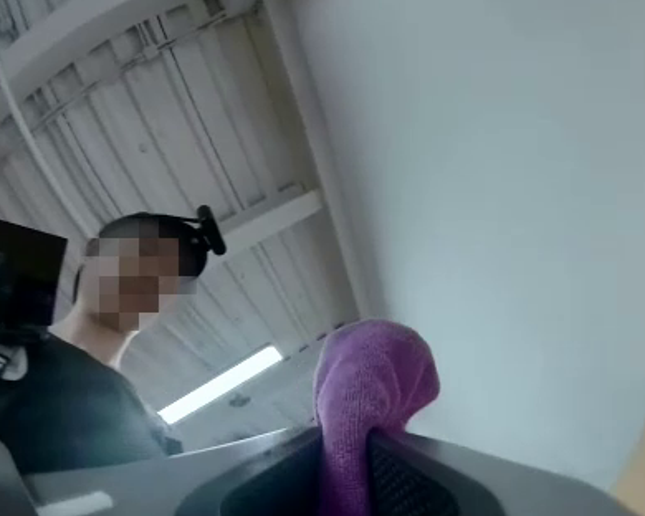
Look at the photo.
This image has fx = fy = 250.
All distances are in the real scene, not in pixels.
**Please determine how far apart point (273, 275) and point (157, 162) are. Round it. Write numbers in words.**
one hundred nineteen centimetres

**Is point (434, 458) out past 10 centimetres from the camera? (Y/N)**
N

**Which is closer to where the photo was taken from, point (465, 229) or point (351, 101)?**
point (465, 229)

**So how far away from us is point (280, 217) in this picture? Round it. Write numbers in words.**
one hundred sixty-six centimetres

